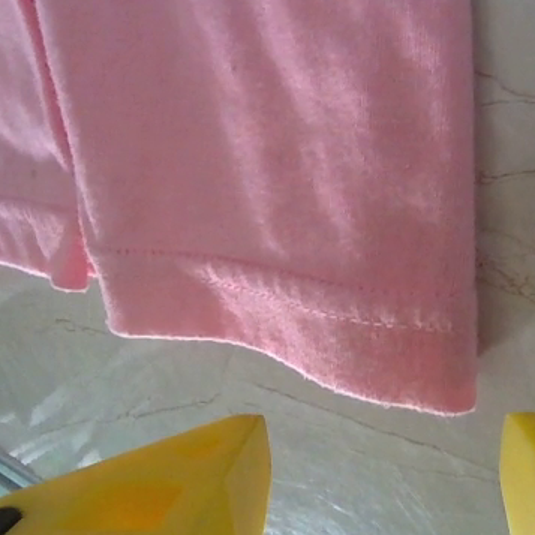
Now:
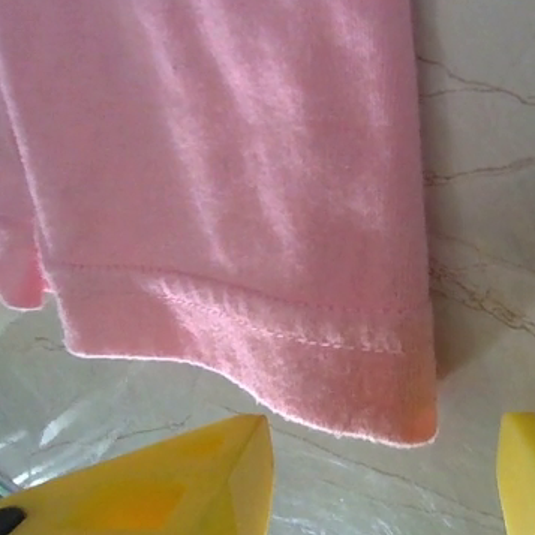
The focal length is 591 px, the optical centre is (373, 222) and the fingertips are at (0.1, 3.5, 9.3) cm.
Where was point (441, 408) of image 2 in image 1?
[479, 382]
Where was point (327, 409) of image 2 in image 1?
[377, 383]
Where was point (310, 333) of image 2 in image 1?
[365, 314]
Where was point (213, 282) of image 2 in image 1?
[263, 267]
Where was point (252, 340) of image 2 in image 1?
[302, 321]
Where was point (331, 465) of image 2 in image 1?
[364, 436]
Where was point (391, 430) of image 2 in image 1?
[437, 401]
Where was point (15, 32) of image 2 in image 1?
[71, 28]
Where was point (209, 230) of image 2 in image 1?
[260, 219]
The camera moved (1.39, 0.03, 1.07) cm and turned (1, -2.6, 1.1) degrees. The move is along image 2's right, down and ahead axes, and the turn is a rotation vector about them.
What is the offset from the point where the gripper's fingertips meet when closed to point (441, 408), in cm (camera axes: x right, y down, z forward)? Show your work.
Match in image 1: (479, 382)
Lens distortion: small
Corrected for the turn = (479, 382) rotated by (-1, 2.6, -1.1) degrees = (511, 392)
Parallax in x = 511 - 441 = 70 px
Pixels from centre = 511 - 373 = 138 px
Depth = (focal length * move right - pixels from centre * move ahead) / parallax = (591 * 1.39 - 138 * 1.07) / 70 = (821.49 - 147.66) / 70 = 673.83 / 70 = 9.6 cm
Right of the camera = (x - centre x) * depth / focal length = (441 - 373) * 9.6 / 591 = 1.1 cm
Down from the camera = (y - centre y) * depth / focal length = (408 - 222) * 9.6 / 591 = 3.0 cm
Offset = (right, down, depth) - fingertips = (1.1, 3.0, 9.6) - (0.1, 3.5, 9.3) = (1.0, -0.5, 0.3) cm
Would closing now pinch that exact spot? maybe
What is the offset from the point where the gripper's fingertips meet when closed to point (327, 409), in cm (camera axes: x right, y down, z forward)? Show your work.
Match in image 1: (377, 383)
Lens distortion: small
Corrected for the turn = (377, 383) rotated by (-1, 2.6, -1.1) degrees = (407, 394)
Parallax in x = 407 - 327 = 80 px
Pixels from centre = 407 - 373 = 34 px
Depth = (focal length * move right - pixels from centre * move ahead) / parallax = (591 * 1.39 - 34 * 1.07) / 80 = (821.49 - 36.38) / 80 = 785.11 / 80 = 9.8 cm
Right of the camera = (x - centre x) * depth / focal length = (327 - 373) * 9.8 / 591 = -0.8 cm
Down from the camera = (y - centre y) * depth / focal length = (409 - 222) * 9.8 / 591 = 3.1 cm
Offset = (right, down, depth) - fingertips = (-0.8, 3.1, 9.8) - (0.1, 3.5, 9.3) = (-0.9, -0.4, 0.5) cm
Would closing now pinch that exact spot? maybe
